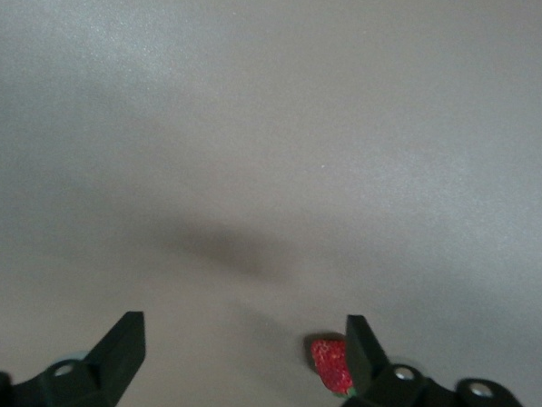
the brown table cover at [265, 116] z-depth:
20 cm
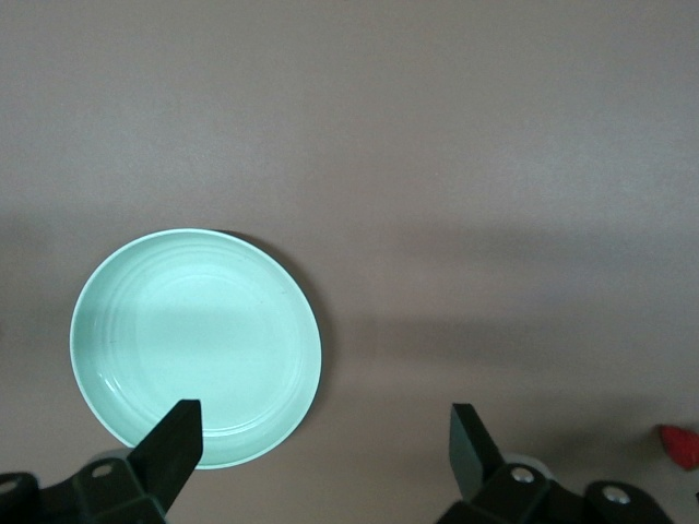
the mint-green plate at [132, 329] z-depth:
35 cm
